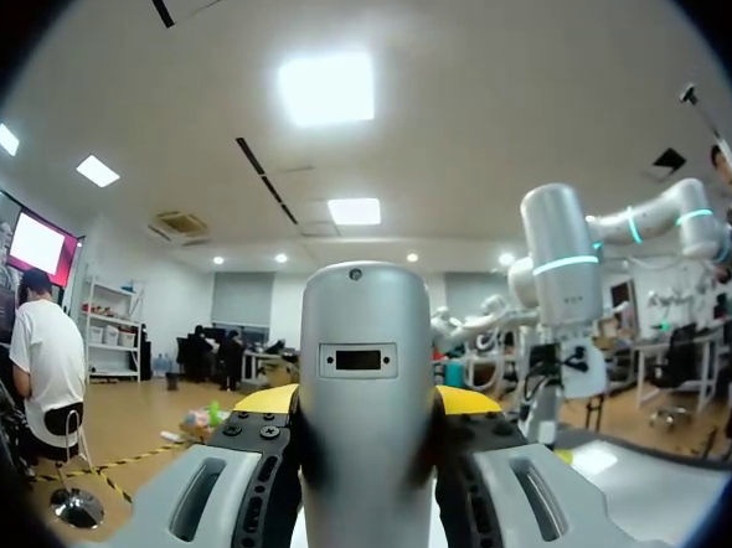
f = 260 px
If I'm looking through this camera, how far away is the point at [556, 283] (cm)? 25.8 centimetres
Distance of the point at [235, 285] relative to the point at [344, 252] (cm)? 275.7 centimetres
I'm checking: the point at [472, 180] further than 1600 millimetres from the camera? yes
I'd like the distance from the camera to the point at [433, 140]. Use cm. 199.7 centimetres
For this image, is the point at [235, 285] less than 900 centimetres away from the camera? yes
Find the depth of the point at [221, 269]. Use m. 5.244 metres
